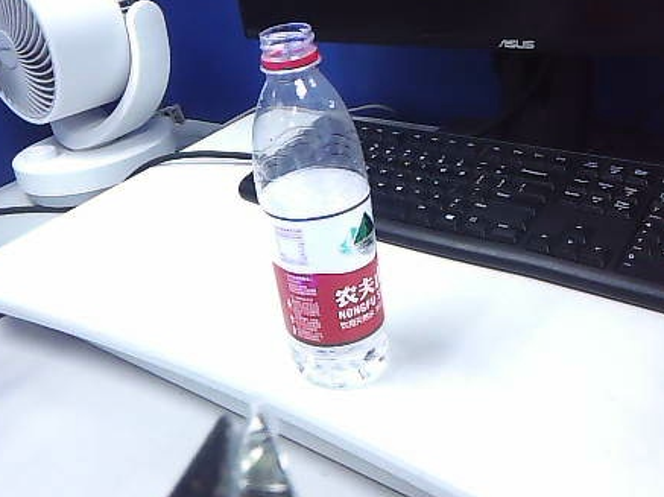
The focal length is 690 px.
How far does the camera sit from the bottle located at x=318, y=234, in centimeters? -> 37.5 cm
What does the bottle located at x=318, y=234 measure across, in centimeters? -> 5.8 cm
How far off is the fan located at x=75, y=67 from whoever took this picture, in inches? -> 30.9 in
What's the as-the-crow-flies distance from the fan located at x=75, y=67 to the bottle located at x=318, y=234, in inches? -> 20.0 in
